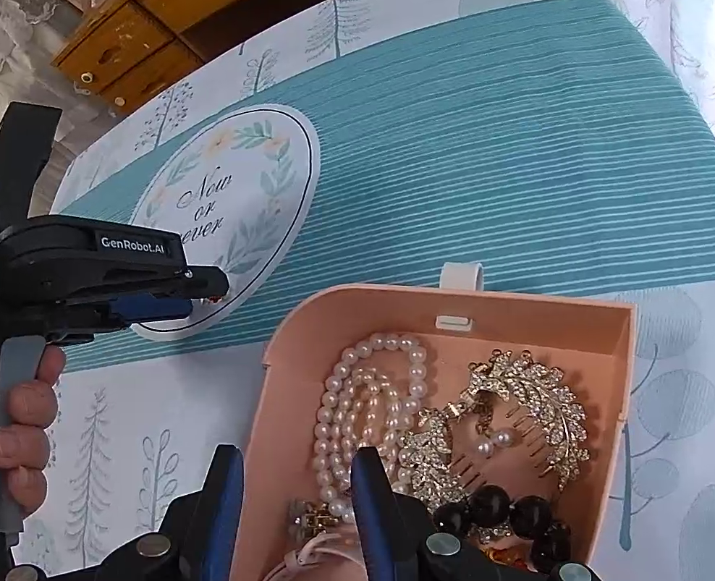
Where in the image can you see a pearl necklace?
[367, 392]

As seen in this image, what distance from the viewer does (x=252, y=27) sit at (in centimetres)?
86.7

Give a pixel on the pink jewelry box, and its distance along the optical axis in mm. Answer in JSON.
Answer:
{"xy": [537, 309], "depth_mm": 139}

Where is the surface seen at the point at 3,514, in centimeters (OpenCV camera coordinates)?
(-12.8, 7.8, 10.7)

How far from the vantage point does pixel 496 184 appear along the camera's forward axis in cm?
21.6

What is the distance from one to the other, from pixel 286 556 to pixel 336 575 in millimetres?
25

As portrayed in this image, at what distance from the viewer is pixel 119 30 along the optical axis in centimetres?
81.9

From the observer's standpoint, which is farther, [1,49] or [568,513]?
[1,49]

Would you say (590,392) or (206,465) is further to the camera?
(206,465)

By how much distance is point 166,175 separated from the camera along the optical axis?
1.213ft

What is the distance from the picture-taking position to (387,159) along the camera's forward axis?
255 mm

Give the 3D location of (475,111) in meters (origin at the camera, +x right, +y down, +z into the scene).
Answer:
(0.071, -0.107, 0.241)

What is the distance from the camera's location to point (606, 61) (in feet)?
0.70

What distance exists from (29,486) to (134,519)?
0.13 meters

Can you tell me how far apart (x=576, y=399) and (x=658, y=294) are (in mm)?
63

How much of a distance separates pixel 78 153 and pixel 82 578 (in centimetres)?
135.0

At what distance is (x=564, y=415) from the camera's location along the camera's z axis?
0.15 m

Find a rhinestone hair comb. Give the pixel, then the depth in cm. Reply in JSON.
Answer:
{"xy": [535, 417], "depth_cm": 15.2}

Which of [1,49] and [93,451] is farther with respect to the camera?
[1,49]

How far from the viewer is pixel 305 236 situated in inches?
10.14
